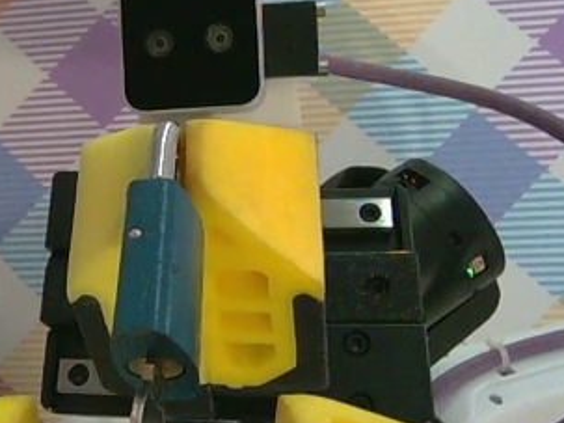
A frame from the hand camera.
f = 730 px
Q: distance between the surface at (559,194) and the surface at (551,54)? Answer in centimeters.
13.6
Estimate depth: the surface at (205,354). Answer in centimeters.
15.1
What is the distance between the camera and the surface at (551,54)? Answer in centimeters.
75.9
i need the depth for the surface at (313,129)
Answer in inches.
29.7
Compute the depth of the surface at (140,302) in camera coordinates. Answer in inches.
3.7
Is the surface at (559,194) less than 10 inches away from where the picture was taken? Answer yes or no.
No.
